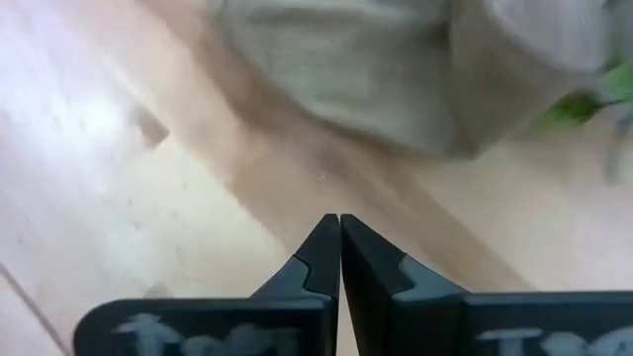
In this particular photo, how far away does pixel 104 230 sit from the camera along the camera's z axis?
5.25 inches

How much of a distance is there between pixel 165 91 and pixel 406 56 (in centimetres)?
10.6

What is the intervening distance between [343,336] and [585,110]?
0.125m

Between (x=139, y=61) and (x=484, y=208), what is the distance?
0.165 meters

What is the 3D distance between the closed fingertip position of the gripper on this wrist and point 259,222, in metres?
0.040

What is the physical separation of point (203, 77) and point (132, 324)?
13.1 centimetres

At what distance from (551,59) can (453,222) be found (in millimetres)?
69

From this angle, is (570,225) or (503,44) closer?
(503,44)

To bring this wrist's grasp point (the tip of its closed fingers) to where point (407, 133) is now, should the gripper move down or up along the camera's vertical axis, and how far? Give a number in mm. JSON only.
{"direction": "up", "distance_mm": 36}

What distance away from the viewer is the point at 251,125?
141 mm

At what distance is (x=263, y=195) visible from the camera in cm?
13.4

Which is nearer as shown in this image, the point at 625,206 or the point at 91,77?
the point at 625,206

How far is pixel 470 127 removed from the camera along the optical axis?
118 millimetres

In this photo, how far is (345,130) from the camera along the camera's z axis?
0.451ft

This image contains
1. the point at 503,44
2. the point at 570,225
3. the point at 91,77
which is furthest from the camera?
the point at 91,77

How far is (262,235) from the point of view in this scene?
0.428 feet

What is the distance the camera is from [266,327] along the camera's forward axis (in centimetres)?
3.5

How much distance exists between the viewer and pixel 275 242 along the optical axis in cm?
13.0

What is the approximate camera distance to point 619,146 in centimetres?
13.2

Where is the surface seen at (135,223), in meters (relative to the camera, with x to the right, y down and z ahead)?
(-0.075, 0.020, 0.134)

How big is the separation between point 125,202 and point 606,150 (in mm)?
202

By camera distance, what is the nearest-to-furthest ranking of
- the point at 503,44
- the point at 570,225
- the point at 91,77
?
1. the point at 503,44
2. the point at 570,225
3. the point at 91,77

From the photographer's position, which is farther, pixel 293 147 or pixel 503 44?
pixel 293 147

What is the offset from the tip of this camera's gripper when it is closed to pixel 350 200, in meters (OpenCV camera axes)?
(0.004, -0.009, 0.023)

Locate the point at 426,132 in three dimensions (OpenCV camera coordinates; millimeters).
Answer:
(45, -18, 128)

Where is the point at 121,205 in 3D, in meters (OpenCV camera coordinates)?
(-0.082, 0.012, 0.136)

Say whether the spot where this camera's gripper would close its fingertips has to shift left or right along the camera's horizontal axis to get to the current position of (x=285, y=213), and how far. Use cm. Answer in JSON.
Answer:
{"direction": "left", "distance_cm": 2.2}
